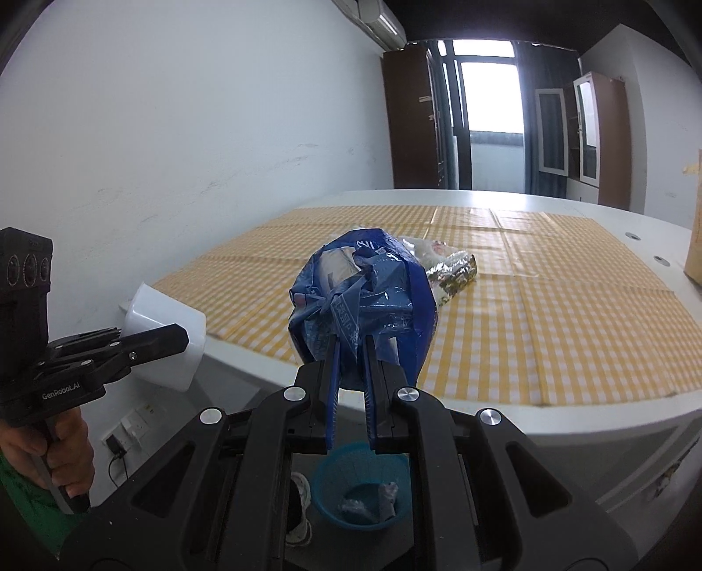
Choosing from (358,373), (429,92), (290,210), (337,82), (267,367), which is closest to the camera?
(358,373)

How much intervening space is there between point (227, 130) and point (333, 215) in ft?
1.637

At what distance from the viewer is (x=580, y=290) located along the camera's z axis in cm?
31.4

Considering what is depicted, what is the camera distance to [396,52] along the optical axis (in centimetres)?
184.4

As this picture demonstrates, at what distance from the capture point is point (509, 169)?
2947 mm

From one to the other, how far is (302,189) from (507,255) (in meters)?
1.000

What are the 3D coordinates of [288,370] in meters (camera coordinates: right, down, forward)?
(-0.065, 0.098, 0.274)

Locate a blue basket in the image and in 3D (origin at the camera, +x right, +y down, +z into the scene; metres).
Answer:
(360, 491), at (0.039, 0.706, 0.689)

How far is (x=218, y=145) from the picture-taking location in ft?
2.470

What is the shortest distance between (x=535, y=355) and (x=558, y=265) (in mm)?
281

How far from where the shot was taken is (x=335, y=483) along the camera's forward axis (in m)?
0.629

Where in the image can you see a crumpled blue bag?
[363, 302]

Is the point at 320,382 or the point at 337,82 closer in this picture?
the point at 320,382

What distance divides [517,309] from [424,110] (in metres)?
2.393

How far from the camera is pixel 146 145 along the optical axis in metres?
0.519

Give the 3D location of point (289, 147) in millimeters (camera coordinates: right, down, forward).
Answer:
(-266, -593, 1097)

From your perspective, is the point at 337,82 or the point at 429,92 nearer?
the point at 337,82

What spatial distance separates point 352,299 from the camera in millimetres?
120

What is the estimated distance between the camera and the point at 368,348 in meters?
0.105
